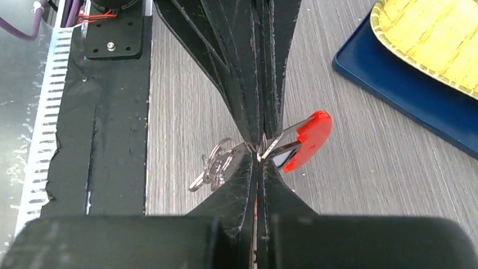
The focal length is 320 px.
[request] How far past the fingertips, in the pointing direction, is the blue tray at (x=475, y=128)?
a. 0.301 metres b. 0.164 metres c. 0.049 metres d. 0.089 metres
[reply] b
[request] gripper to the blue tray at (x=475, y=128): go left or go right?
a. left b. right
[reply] b
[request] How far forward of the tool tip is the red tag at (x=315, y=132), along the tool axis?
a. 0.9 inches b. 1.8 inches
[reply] b
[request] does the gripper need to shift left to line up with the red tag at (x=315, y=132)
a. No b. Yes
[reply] a
